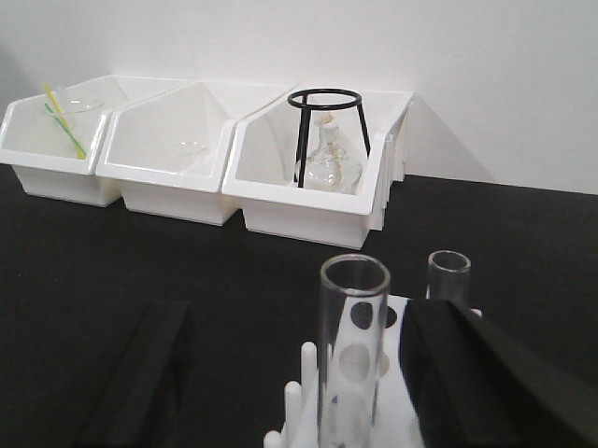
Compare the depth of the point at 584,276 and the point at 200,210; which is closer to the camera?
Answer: It looks like the point at 584,276 is nearer.
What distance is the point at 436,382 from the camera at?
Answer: Looks like 0.083 m.
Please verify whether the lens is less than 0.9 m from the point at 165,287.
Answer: yes
